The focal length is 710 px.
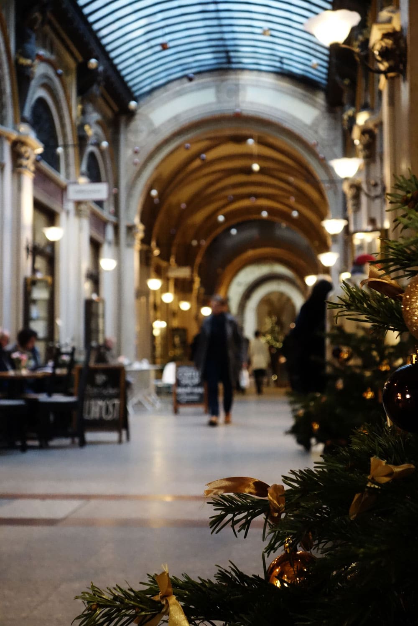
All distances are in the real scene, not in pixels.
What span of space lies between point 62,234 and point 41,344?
239cm

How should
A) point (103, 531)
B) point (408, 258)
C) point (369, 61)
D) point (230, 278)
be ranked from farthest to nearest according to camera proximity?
point (230, 278) > point (369, 61) > point (103, 531) > point (408, 258)

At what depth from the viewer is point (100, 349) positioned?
14.2m

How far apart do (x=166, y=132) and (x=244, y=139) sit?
12.2ft

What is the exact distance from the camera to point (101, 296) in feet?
57.8

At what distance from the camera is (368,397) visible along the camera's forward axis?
4.97m

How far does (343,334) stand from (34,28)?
953 centimetres

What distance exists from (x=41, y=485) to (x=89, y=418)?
3.17 meters

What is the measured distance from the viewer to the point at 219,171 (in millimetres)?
26297

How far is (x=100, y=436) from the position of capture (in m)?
8.84

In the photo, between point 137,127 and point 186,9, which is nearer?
point 186,9

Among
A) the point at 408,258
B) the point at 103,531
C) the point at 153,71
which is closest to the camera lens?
the point at 408,258

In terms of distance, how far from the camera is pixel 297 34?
1578cm

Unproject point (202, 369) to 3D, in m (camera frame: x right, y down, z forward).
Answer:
(-0.09, 0.81, 10.17)

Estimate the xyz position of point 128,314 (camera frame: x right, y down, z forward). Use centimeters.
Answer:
(-208, 4, 1841)

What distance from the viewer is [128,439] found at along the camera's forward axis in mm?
8016

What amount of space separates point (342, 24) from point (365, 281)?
6.49 m

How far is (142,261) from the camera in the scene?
21.4m

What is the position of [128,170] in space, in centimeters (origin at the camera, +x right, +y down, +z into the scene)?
(-213, -376, 1859)

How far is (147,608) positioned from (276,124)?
1803 cm

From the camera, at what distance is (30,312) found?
1213 cm

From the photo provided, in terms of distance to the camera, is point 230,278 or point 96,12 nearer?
point 96,12

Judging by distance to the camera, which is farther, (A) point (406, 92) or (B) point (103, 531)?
(A) point (406, 92)
